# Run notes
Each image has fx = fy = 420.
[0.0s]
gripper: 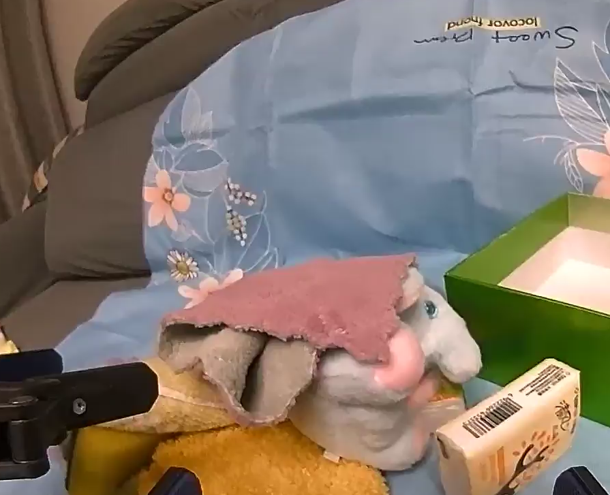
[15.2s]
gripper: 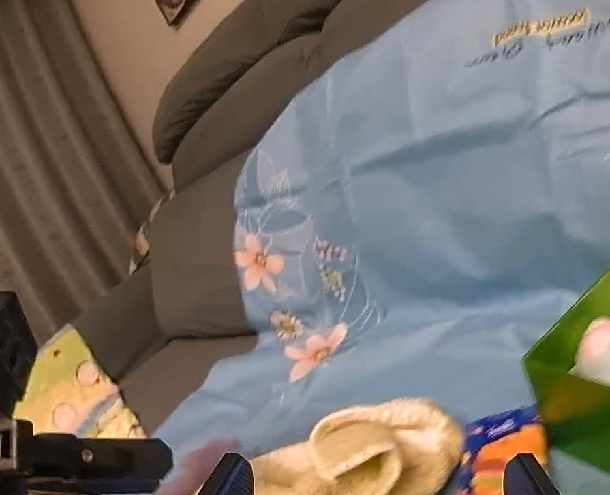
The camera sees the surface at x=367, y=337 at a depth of 0.50 metres.
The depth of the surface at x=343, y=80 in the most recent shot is 0.50 metres.
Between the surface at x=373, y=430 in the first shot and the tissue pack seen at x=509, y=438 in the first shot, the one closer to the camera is the tissue pack seen at x=509, y=438 in the first shot.
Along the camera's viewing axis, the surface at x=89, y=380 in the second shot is 0.96 metres out.
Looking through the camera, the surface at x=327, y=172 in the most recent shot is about 0.53 metres away.
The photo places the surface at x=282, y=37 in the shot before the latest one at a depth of 0.51 metres.
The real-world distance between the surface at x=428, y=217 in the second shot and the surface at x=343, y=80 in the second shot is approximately 0.21 metres.
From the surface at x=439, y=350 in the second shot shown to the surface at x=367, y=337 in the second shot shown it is 0.14 metres.
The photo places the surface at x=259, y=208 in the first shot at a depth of 0.55 metres.
